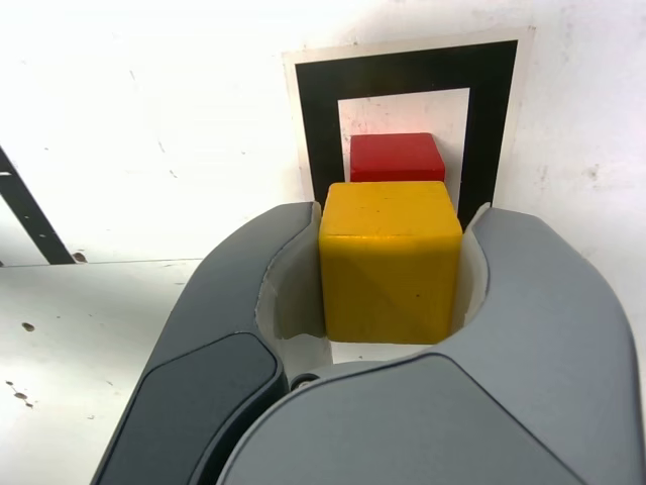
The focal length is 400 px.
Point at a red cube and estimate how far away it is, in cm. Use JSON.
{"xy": [397, 158], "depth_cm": 17.5}
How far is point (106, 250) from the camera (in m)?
0.256
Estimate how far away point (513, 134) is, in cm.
19.2
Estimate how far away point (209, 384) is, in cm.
6.7
